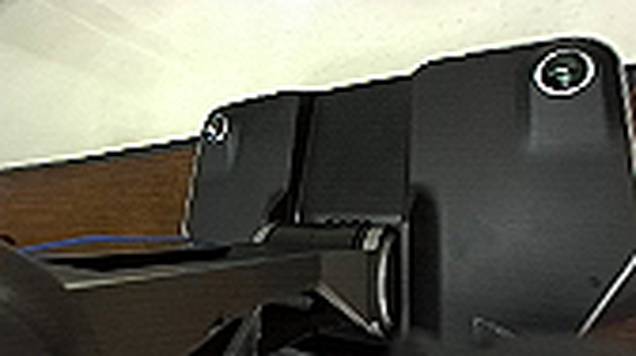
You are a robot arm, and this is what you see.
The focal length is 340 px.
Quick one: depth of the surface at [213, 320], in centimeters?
19.2 centimeters
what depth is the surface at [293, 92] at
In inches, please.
23.3 inches
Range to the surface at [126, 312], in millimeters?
155 millimeters
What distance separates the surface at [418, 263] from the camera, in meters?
0.408 meters
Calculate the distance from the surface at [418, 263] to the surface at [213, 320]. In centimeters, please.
28.1 centimeters
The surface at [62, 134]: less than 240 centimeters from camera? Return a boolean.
true
